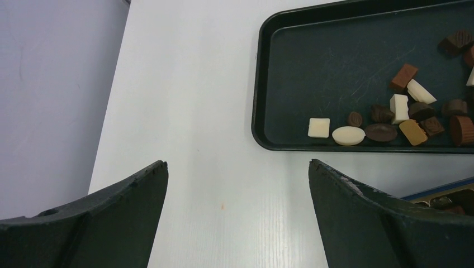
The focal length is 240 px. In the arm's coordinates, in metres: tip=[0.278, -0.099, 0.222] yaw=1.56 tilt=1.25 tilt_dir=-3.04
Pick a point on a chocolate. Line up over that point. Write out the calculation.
Chocolate: at (380, 132)
Going straight down, the gripper lands at: (288, 196)
Gap right in the picture ≈ 0.126 m
Gap up in the picture ≈ 0.072 m
Picture right, in the arm's axes = (cos(yaw), sin(yaw)) = (cos(1.56), sin(1.56)) = (0.011, 1.000)
Picture up, in the arm's axes = (-sin(yaw), cos(yaw)) = (-1.000, 0.011)
Move = gap right · picture right + gap up · picture up = 0.126 · (0.011, 1.000) + 0.072 · (-1.000, 0.011) = (-0.071, 0.127) m
New position = tip + move = (0.278, -0.099) + (-0.071, 0.127) = (0.207, 0.028) m
Length of the move = √((-0.071)² + 0.127²) = 0.145 m
Already lined up (within 0.02 m)? 0.145 ≥ 0.02, so no
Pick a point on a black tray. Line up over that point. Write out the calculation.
Black tray: at (336, 47)
Going straight down, the gripper lands at: (288, 196)
Gap right in the picture ≈ 0.095 m
Gap up in the picture ≈ 0.224 m
Picture right, in the arm's axes = (cos(yaw), sin(yaw)) = (cos(1.56), sin(1.56)) = (0.011, 1.000)
Picture up, in the arm's axes = (-sin(yaw), cos(yaw)) = (-1.000, 0.011)
Move = gap right · picture right + gap up · picture up = 0.095 · (0.011, 1.000) + 0.224 · (-1.000, 0.011) = (-0.223, 0.097) m
New position = tip + move = (0.278, -0.099) + (-0.223, 0.097) = (0.055, -0.002) m
Length of the move = √((-0.223)² + 0.097²) = 0.243 m
Already lined up (within 0.02 m)? 0.243 ≥ 0.02, so no
